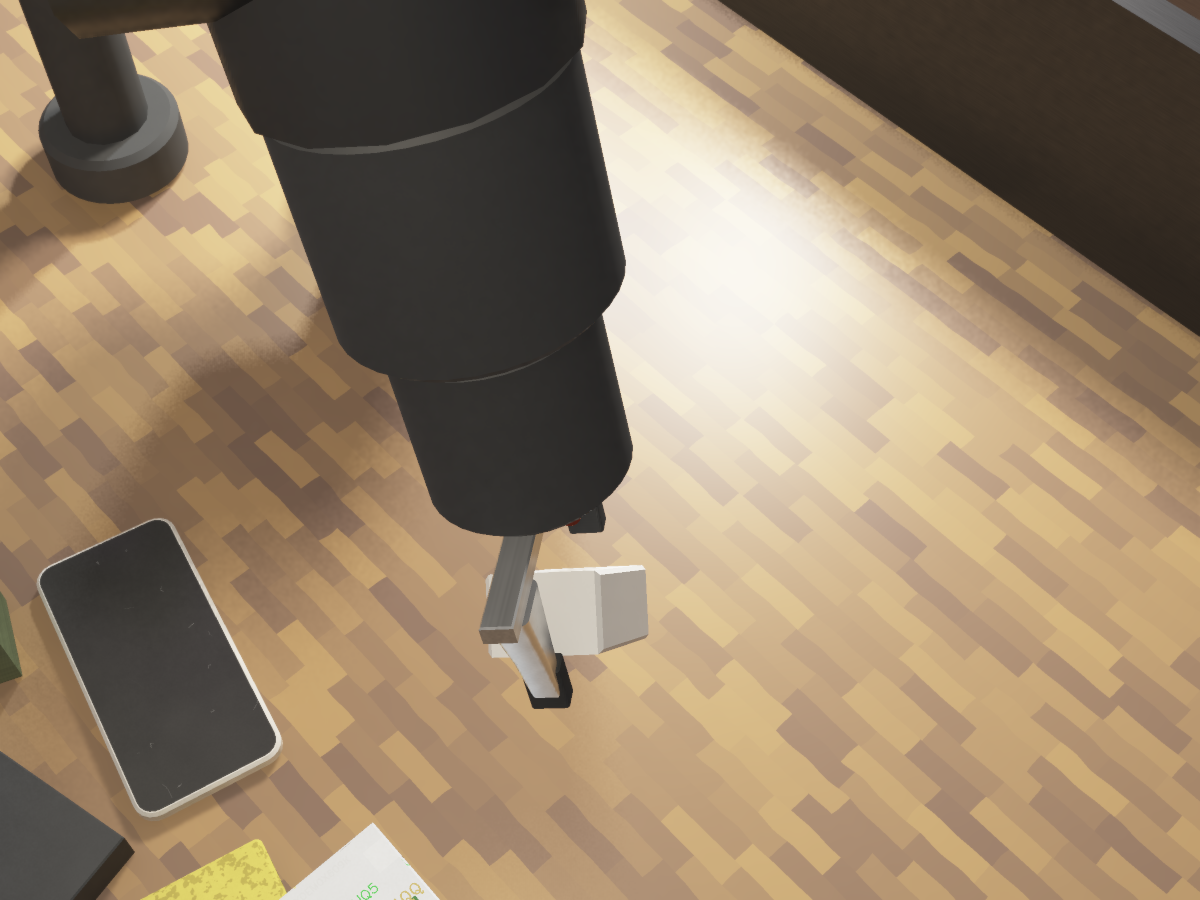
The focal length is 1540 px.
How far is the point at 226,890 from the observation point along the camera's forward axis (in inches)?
25.70

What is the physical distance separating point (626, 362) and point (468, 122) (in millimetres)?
531

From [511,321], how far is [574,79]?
0.06 meters

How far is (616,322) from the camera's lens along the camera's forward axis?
2.807 ft

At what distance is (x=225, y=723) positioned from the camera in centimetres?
71.4

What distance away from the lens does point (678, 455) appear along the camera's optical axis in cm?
80.8

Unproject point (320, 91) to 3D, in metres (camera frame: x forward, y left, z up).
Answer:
(0.307, 0.056, 0.071)

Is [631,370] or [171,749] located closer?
[171,749]

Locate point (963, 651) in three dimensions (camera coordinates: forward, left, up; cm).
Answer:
(74.8, -17.6, -9.8)

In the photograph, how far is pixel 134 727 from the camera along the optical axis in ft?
2.34

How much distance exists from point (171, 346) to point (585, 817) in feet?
1.15

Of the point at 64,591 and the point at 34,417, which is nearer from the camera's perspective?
the point at 64,591

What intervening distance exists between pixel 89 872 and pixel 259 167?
0.43 m

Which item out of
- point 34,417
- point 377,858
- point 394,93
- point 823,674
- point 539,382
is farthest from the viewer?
point 34,417

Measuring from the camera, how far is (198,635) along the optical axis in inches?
29.06

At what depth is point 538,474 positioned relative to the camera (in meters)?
0.38

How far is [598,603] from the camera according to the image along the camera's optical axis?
41.7 cm

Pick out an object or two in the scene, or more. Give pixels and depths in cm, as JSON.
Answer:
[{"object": "block", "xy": [590, 608], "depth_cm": 41.7}]
